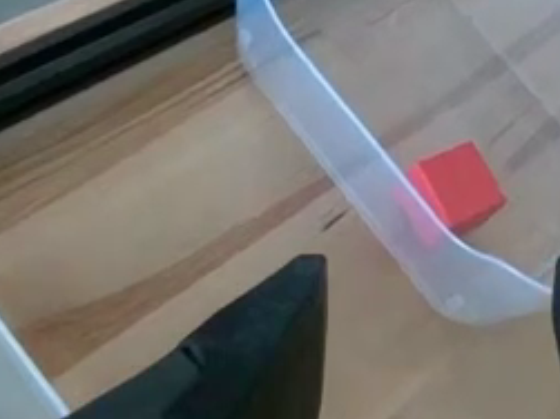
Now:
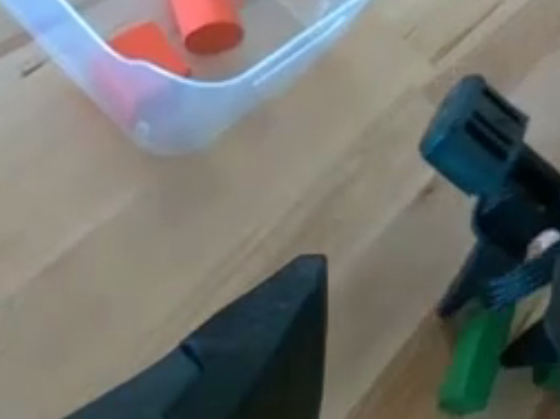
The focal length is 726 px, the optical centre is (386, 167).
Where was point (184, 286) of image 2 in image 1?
out of view
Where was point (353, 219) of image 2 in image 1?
out of view
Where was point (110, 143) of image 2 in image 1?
[411, 308]
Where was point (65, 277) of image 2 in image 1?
out of view
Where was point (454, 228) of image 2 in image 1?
out of view
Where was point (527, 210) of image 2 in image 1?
out of view
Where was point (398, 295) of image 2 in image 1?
out of view
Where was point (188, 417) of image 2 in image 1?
on the gripper
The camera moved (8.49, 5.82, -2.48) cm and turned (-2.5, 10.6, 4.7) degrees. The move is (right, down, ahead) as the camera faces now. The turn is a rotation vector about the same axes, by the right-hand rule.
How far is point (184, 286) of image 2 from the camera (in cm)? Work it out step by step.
In image 1: out of view, so can't triangulate
Estimated depth ≈ 31.6 cm
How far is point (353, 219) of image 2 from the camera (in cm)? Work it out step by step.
In image 1: out of view, so can't triangulate
Estimated depth ≈ 36.5 cm
